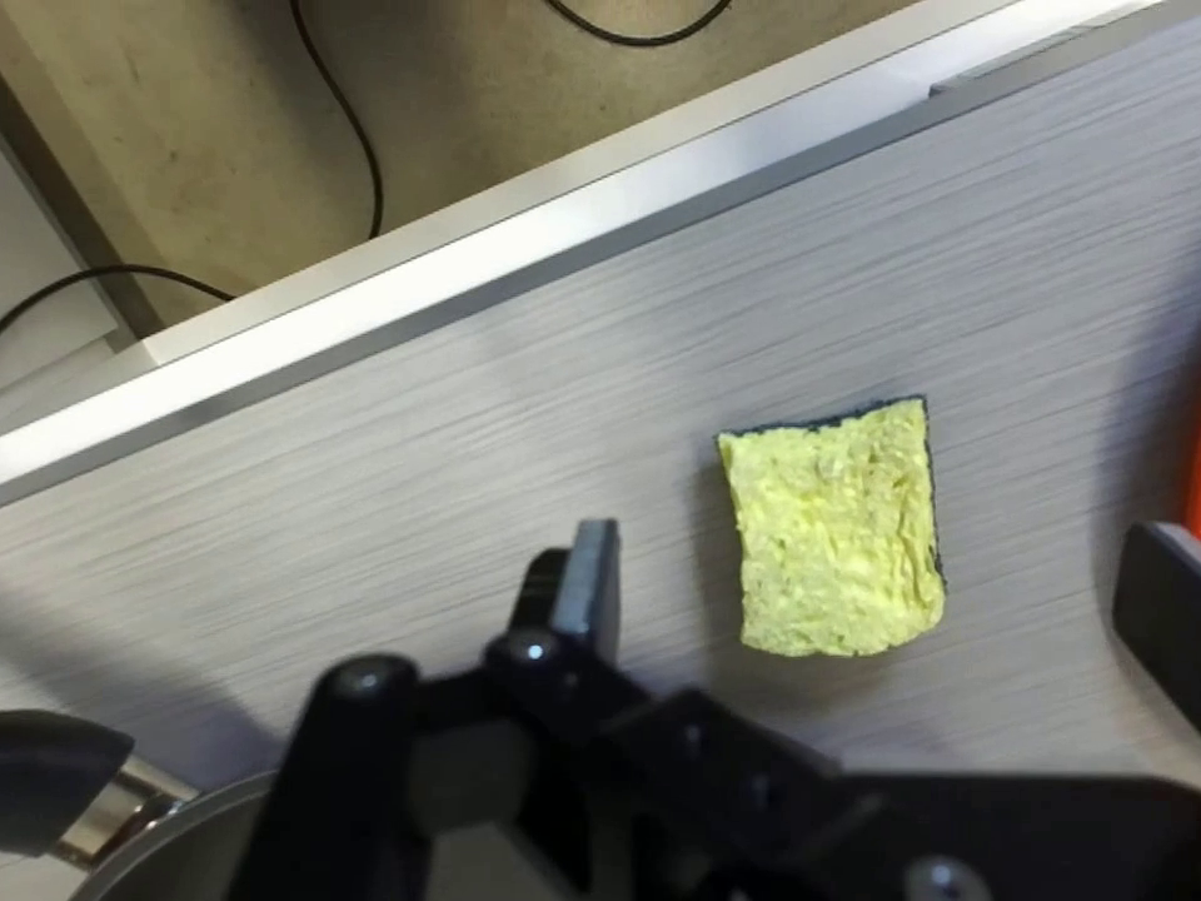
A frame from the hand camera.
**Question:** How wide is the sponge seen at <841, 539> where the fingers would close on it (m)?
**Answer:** about 0.049 m

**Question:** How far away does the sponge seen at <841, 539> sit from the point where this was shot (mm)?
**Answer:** about 235 mm

